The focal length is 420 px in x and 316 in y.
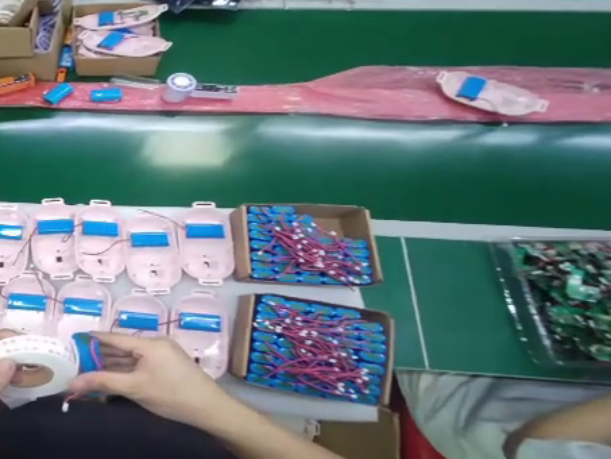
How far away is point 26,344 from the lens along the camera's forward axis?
1.002ft

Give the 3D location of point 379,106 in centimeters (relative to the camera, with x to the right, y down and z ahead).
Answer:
(13.5, -34.2, 110.6)

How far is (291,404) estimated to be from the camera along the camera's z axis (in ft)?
2.58

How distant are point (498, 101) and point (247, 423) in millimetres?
1080

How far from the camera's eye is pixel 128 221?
2.480 ft

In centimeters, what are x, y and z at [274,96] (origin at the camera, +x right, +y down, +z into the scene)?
(-5.5, -37.5, 100.9)

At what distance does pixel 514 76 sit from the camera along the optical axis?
4.273ft

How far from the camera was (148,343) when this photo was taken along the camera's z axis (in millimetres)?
378

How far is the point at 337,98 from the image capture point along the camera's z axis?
42.36 inches

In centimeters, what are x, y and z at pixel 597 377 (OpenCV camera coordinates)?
(42.7, 33.0, 109.6)

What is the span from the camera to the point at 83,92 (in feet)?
2.71

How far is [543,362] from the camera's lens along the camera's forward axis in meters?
1.07

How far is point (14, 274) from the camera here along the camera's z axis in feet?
2.07
